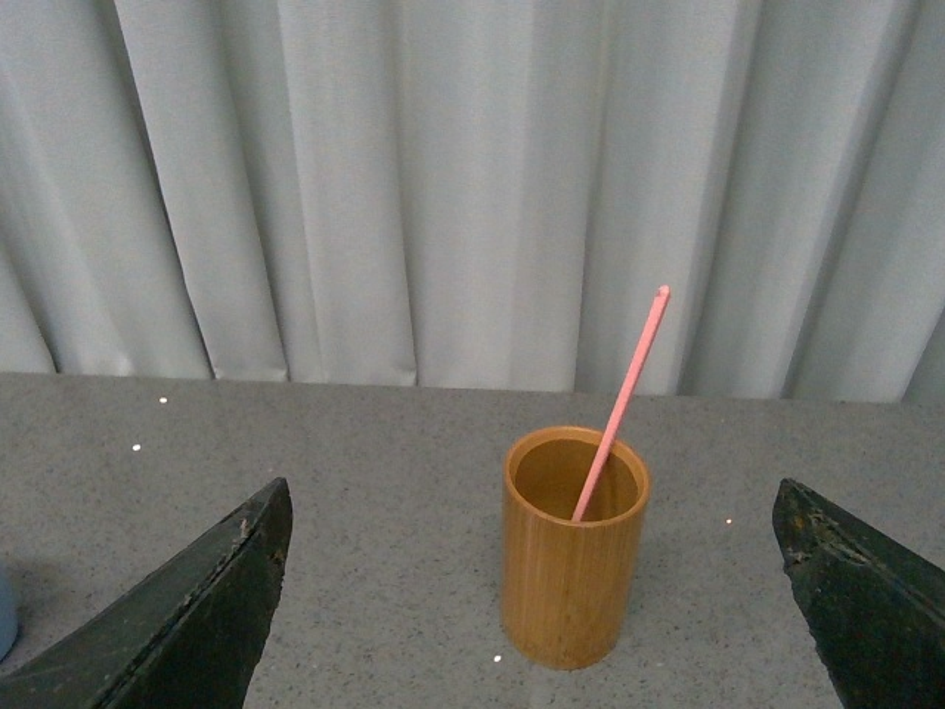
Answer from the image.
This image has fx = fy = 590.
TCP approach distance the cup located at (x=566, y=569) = 14.1 centimeters
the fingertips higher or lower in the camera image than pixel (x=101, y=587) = higher
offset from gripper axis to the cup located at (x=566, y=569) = 4.1 centimeters to the right, then 18.4 centimeters down
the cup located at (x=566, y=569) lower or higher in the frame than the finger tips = lower
